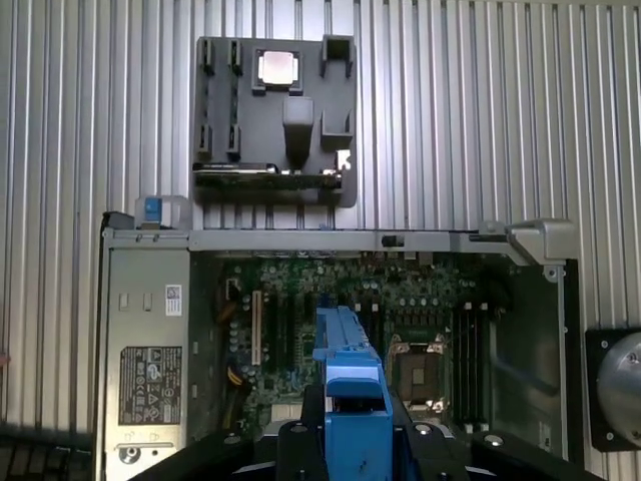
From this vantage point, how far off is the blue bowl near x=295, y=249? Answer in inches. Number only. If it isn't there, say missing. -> missing
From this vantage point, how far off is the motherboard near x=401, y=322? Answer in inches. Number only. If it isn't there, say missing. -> 19.2
